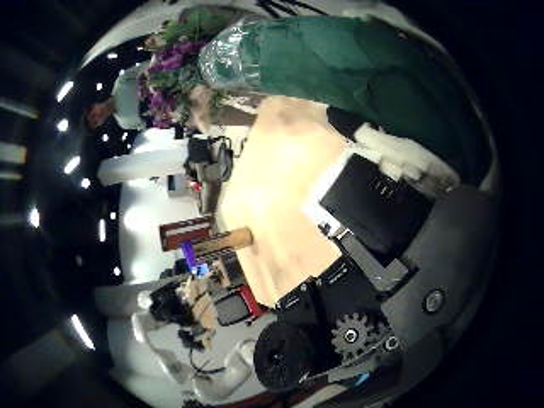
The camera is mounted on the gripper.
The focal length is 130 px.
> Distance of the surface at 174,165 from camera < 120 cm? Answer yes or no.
no
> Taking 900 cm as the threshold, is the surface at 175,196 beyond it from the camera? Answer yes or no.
no
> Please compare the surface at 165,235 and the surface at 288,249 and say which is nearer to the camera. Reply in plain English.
Depth-wise, of the surface at 165,235 and the surface at 288,249, the nearer is the surface at 288,249.
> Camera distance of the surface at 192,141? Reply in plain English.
The surface at 192,141 is at a depth of 131 cm.
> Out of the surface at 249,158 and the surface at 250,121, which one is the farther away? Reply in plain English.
When the surface at 249,158 and the surface at 250,121 are compared by camera distance, the farther is the surface at 250,121.
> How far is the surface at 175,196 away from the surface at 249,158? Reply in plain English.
The direct distance between the surface at 175,196 and the surface at 249,158 works out to 422 cm.
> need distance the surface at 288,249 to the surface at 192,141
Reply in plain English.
The distance from the surface at 288,249 to the surface at 192,141 is 156 cm.
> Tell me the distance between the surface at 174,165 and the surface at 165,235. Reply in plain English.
The segment joining the surface at 174,165 and the surface at 165,235 has a length of 199 cm.
